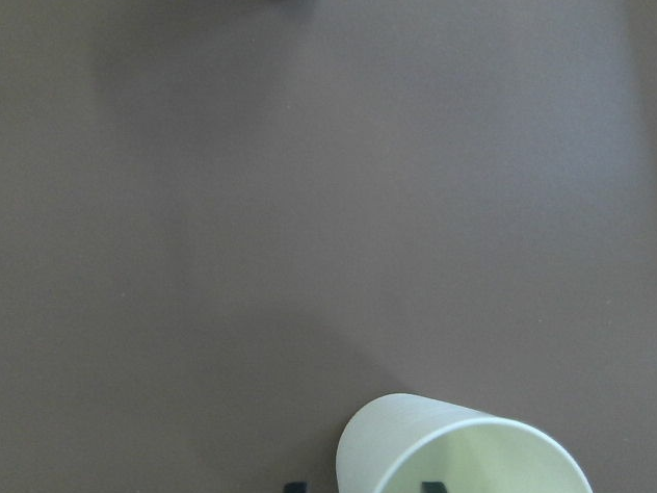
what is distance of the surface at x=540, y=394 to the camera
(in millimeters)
240 mm
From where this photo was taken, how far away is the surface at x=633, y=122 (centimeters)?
26.3 cm
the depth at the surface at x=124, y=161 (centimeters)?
21.5 cm
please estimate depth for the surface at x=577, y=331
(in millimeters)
246 mm
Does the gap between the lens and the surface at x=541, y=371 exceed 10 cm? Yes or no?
yes
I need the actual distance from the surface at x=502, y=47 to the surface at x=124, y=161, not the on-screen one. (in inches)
7.7 in
